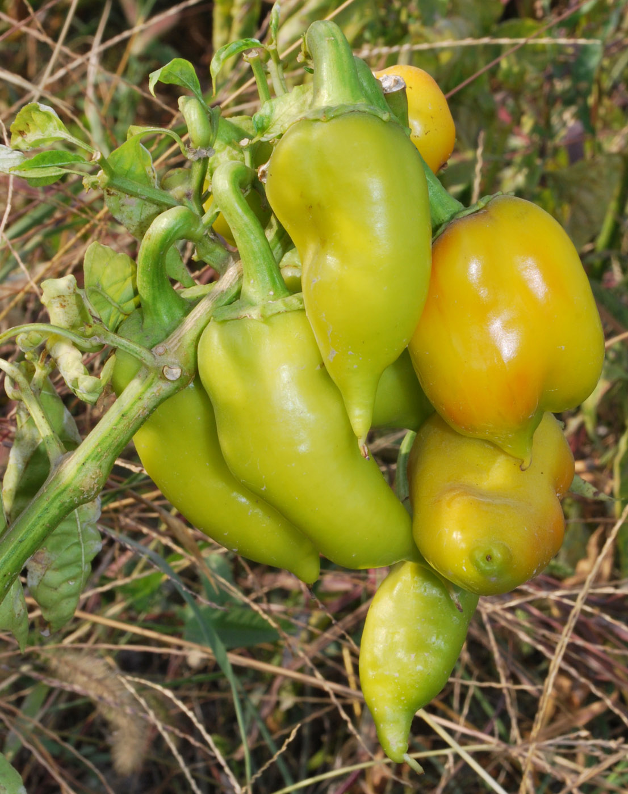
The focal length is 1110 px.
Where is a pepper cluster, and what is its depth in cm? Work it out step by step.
Pixel: (375, 367)
Opposite edges: (331, 22), (403, 756)
Apparent size = √((403 − 331)² + (756 − 22)²) = 738 px
Physical size ≈ 23.4 cm
Depth = focal length × physical size ÷ apparent size = 1110 × 23.4 ÷ 738 = 35.2 cm
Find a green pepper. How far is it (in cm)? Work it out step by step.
Pixel: (352, 224)
Opposite edges: (327, 21), (361, 444)
Apparent size = √((361 − 327)² + (444 − 21)²) = 424 px
Physical size ≈ 12.7 cm
Depth = focal length × physical size ÷ apparent size = 1110 × 12.7 ÷ 424 = 33.2 cm
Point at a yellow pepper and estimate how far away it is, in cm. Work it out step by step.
Pixel: (506, 325)
Opposite edges: (506, 451), (510, 196)
Apparent size = √((510 − 506)² + (451 − 196)²) = 255 px
Physical size ≈ 8.1 cm
Depth = focal length × physical size ÷ apparent size = 1110 × 8.1 ÷ 255 = 35.3 cm
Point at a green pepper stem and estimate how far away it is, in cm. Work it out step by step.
Pixel: (248, 236)
Opposite edges: (224, 163), (267, 301)
Apparent size = √((267 − 224)² + (301 − 163)²) = 145 px
Physical size ≈ 4.6 cm
Depth = focal length × physical size ÷ apparent size = 1110 × 4.6 ÷ 145 = 35.2 cm
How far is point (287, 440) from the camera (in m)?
0.345
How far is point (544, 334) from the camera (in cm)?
35.1
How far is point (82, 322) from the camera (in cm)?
35.7
